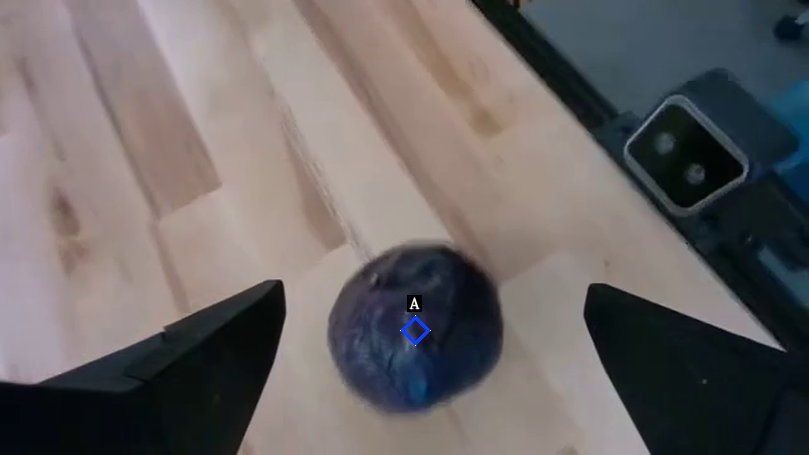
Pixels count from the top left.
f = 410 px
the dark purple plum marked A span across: 0.062 metres
